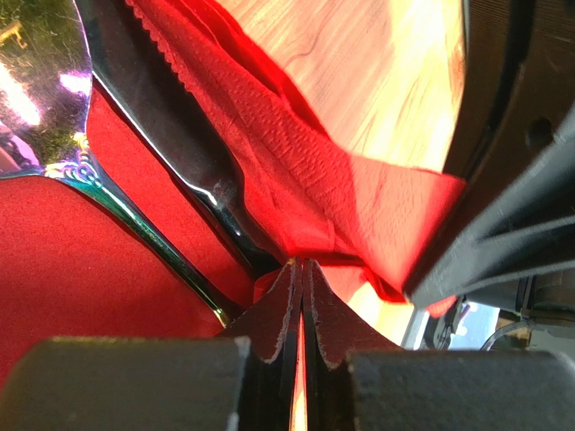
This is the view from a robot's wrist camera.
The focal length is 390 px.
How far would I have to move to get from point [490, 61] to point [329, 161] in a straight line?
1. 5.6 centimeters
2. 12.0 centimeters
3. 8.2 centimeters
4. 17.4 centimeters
1. 5.6 centimeters
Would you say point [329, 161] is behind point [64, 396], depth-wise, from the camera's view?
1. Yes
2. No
1. Yes
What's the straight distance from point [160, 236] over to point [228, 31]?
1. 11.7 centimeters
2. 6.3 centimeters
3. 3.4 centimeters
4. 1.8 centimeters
2. 6.3 centimeters
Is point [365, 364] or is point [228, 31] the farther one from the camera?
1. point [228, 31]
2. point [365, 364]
1. point [228, 31]
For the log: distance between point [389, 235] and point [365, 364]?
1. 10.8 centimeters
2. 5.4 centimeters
1. 10.8 centimeters
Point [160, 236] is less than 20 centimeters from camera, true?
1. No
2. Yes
2. Yes
